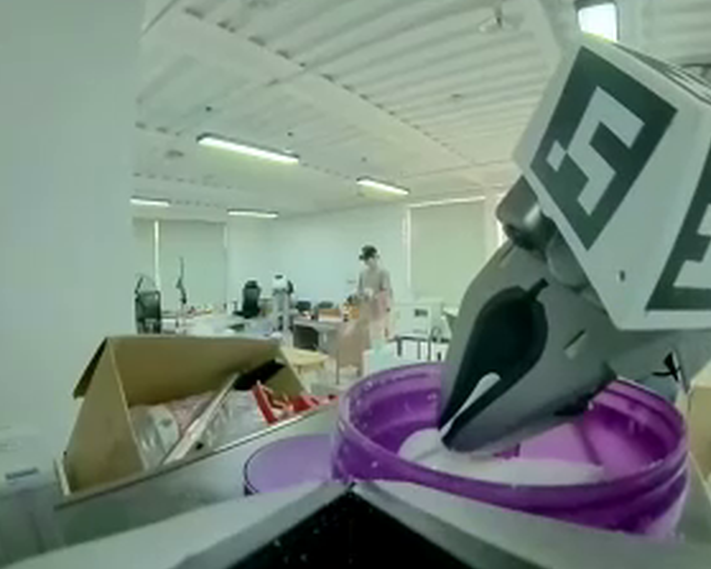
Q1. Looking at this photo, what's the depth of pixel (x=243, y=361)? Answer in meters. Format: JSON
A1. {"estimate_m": 1.032}

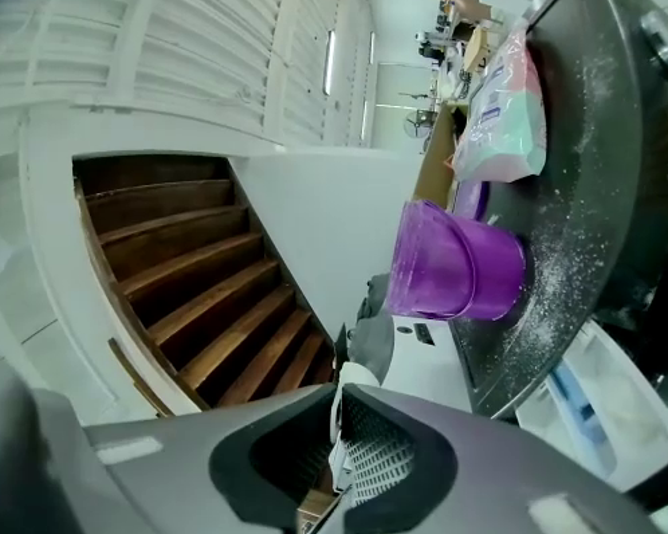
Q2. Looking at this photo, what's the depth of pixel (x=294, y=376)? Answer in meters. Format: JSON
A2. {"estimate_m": 1.400}

